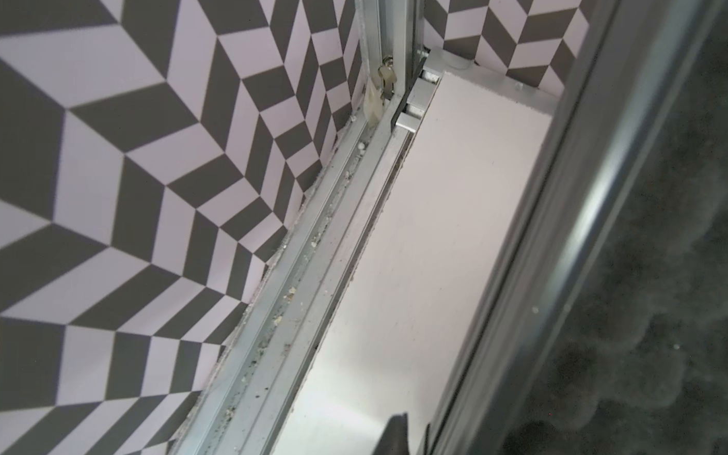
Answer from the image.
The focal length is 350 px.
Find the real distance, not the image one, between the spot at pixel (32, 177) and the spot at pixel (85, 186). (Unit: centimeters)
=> About 1.5 cm
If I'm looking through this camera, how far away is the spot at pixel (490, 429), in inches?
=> About 2.4 in
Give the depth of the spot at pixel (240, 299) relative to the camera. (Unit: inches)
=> About 9.0 in
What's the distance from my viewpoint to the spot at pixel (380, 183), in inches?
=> About 9.7 in
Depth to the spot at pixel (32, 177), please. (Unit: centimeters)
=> About 10.2 cm
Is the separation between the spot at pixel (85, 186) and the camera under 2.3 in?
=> No
